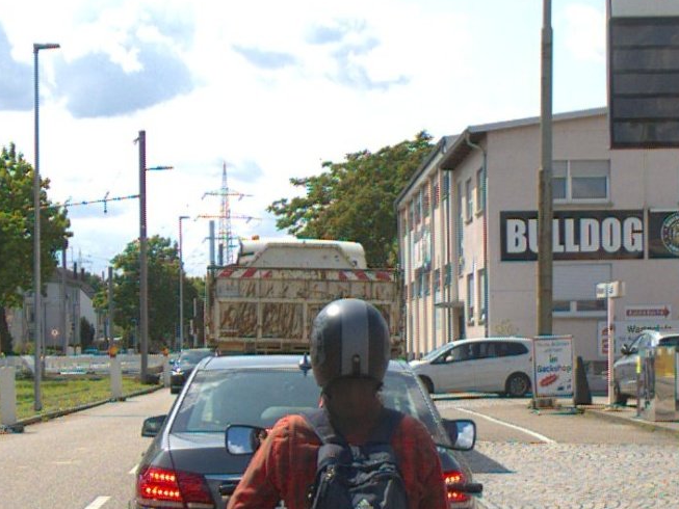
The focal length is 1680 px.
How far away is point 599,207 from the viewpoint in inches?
1967

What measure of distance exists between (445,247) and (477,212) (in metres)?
12.1

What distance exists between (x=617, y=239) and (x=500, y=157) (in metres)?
4.16

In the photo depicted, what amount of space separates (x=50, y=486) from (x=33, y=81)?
24.8 metres

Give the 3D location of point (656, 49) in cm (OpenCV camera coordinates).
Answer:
(483, -297, 2579)

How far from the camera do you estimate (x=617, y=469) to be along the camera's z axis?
64.2 ft

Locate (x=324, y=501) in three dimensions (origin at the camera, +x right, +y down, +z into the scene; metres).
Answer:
(-0.04, 0.68, 4.82)

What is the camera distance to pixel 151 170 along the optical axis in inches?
2762

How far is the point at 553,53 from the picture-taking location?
3715 cm

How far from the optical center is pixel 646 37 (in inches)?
1017

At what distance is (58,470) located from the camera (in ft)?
67.9

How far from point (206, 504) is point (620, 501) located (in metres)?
8.74

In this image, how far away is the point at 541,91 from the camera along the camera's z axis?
37100mm

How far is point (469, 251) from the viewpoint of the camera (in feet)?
182

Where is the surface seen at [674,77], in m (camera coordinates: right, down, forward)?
(5.11, -2.57, 25.78)

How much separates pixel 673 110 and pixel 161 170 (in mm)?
46256

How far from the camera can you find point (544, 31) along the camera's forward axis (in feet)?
122
